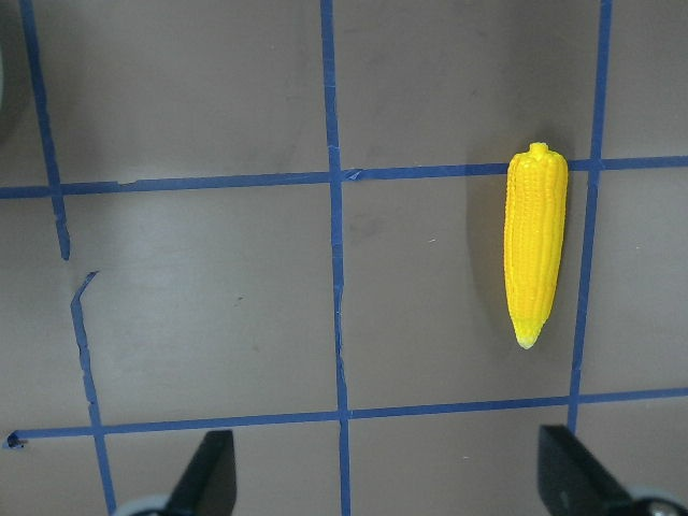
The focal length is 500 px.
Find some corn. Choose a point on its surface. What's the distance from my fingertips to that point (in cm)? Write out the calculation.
Where the fingertips would meet: pixel (383, 439), depth: about 16.0 cm
Corn: pixel (539, 171), depth: about 40.8 cm
Ahead = object depth - fingertip depth = 40.8 - 16.0 = 24.8 cm
Right of the fingertips: about 14.6 cm
Down from the fingertips: about -13.0 cm
Straight-line distance = sqrt(ahead^2 + right^2 + down^2) = sqrt(24.8^2 + 14.6^2 + (-13.0)^2) = 31.6 cm
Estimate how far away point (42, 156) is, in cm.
42.8
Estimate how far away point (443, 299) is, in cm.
48.1
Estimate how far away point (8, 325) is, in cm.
46.5
